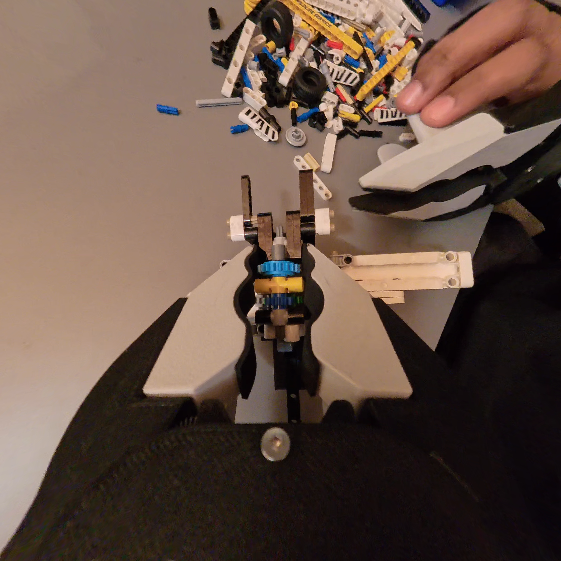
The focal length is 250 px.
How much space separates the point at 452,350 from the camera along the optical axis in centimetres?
22.3

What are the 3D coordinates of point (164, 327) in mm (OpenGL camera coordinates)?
(-38, -15, -82)

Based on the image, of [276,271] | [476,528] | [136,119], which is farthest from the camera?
[136,119]

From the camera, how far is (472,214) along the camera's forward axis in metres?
0.252

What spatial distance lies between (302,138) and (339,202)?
6.6 centimetres

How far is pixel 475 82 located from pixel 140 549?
196 millimetres

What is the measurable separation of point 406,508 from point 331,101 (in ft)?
0.924

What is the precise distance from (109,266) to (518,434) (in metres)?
0.318

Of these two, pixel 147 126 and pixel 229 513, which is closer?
pixel 229 513

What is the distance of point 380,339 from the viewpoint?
7.9cm

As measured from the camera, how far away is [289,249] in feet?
0.451

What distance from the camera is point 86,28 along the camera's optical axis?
20.0 cm

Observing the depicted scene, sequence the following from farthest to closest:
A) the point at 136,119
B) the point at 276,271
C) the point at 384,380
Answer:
the point at 136,119
the point at 276,271
the point at 384,380

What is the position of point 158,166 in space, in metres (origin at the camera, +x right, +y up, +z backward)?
(-0.095, 0.090, -0.193)

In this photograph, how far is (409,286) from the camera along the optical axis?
6.51 inches

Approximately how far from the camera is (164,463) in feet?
0.159

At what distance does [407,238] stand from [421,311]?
0.220 ft

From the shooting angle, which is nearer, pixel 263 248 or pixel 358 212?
pixel 263 248

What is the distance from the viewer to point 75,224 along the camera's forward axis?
0.173 meters

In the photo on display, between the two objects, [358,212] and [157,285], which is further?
[358,212]

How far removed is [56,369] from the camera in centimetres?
15.6

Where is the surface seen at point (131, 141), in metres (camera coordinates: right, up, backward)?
(-0.116, 0.109, -0.192)

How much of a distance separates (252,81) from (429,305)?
0.251 m
